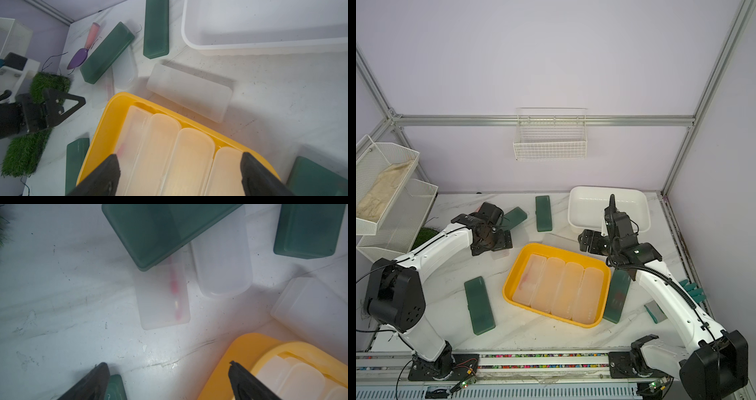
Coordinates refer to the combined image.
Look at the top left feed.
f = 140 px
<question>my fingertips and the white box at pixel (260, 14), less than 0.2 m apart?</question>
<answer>no</answer>
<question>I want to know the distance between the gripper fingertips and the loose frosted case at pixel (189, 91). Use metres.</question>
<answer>0.204</answer>
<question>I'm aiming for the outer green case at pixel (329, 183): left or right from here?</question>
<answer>right</answer>
